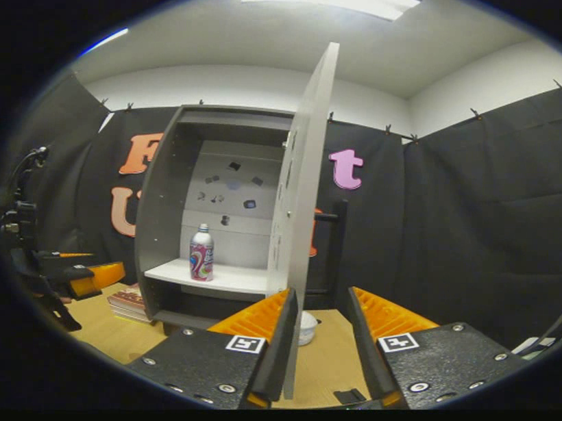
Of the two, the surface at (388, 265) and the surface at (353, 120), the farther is the surface at (353, 120).
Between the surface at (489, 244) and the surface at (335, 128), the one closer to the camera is the surface at (489, 244).
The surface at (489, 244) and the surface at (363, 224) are 0.66 metres apart.
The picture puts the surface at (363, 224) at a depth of 1.08 metres.
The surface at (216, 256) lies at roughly 0.84 metres from the camera.
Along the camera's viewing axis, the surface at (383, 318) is 0.09 metres out.
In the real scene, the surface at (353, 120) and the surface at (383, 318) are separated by 2.23 metres, point to point.
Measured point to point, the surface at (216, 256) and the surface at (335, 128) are 1.03 metres apart.
